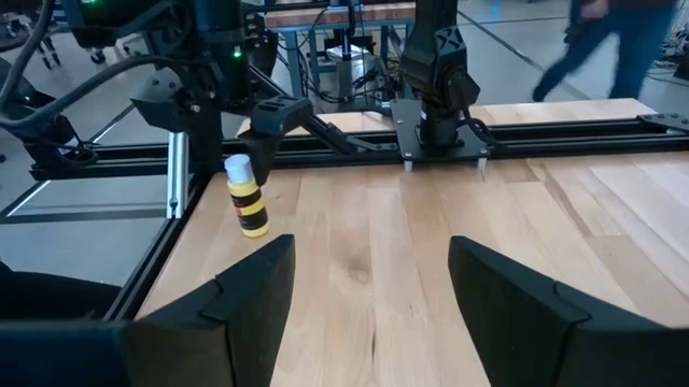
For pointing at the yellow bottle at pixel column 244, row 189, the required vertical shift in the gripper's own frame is down.
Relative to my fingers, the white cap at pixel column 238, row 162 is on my left.
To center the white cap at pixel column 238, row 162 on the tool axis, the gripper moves 122 mm left and 47 mm down.
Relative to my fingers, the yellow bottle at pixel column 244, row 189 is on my left.
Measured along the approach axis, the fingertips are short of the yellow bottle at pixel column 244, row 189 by 260 mm.
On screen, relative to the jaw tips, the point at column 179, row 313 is lower.
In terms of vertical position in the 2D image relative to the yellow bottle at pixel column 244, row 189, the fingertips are further down.
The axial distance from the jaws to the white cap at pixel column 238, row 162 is 262 mm.
